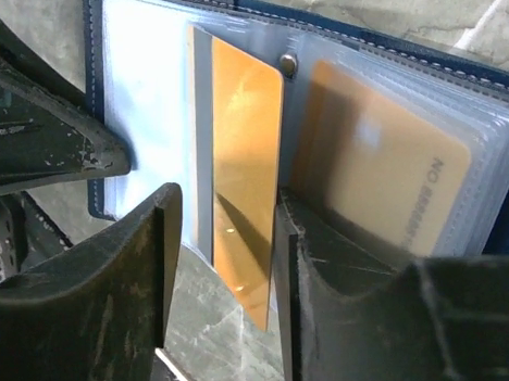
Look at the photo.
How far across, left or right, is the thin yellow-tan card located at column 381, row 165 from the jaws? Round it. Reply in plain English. To line the gripper up with the thin yellow-tan card located at column 381, row 165, it needs to move 4 centimeters right.
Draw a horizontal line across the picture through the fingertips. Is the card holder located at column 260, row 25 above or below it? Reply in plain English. The card holder located at column 260, row 25 appears above the fingertips in the picture.
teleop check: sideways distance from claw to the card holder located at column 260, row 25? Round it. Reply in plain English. The left/right displacement of the card holder located at column 260, row 25 relative to the tool tip is 1 centimeter right.
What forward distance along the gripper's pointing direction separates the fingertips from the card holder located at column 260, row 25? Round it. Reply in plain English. The forward offset of the card holder located at column 260, row 25 from the gripper's fingertips along the approach axis is 3 centimeters.
